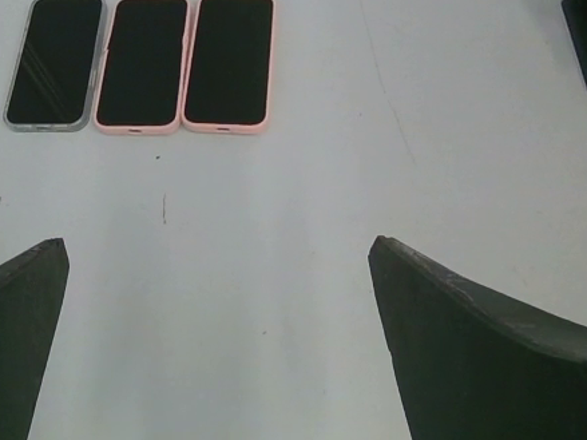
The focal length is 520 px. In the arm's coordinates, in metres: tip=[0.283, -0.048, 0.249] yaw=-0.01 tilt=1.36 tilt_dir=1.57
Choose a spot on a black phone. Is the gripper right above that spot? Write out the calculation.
Black phone: pixel (145, 55)
Going straight down, the gripper lands at: (241, 375)
Gap right in the picture ~ -0.082 m
Gap up in the picture ~ 0.274 m
Picture right, in the arm's axes = (cos(yaw), sin(yaw)) = (cos(-0.01), sin(-0.01)) = (1.000, -0.010)
Picture up, in the arm's axes = (-sin(yaw), cos(yaw)) = (0.010, 1.000)
Move = gap right * picture right + gap up * picture up = -0.082 * (1.000, -0.010) + 0.274 * (0.010, 1.000) = (-0.079, 0.275) m
Target = tip + move = (0.283, -0.048) + (-0.079, 0.275) = (0.204, 0.227) m
Distance to move = sqrt((-0.079)**2 + 0.275**2) = 0.286 m
Lined up (within 0.02 m)? 0.286 >= 0.02, so no
